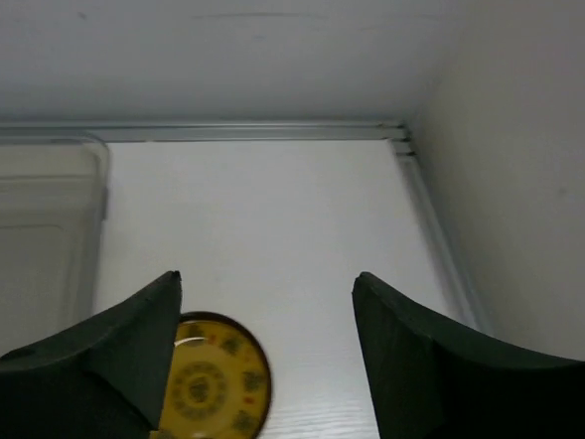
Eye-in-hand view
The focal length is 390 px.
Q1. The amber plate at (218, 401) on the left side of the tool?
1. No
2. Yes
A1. 2

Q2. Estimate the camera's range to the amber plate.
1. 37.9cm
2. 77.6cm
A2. 1

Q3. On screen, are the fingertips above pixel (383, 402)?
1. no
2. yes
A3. 2

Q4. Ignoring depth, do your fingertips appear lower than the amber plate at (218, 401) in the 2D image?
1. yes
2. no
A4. 2

